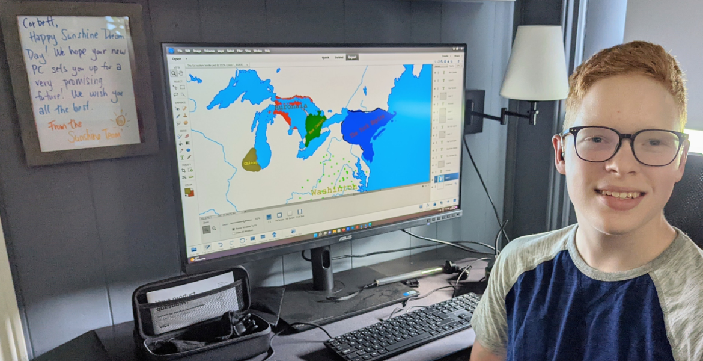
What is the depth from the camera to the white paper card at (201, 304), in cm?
104.7
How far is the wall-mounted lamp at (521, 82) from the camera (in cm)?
135.5
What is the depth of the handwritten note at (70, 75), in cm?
105.7
